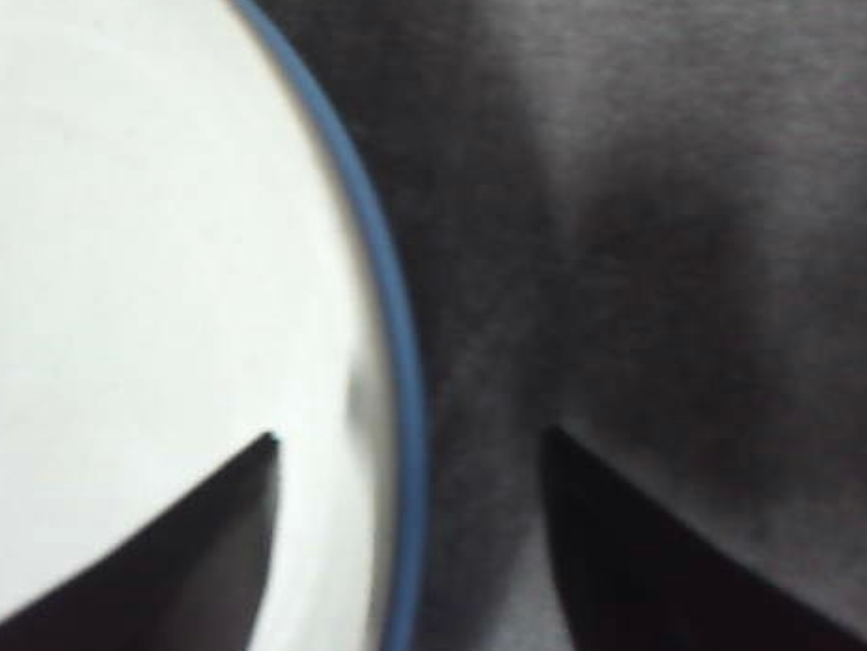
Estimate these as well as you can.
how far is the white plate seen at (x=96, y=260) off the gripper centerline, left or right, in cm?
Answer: 6.0 cm left
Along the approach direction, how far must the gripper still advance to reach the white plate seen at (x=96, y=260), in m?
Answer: 0.045 m
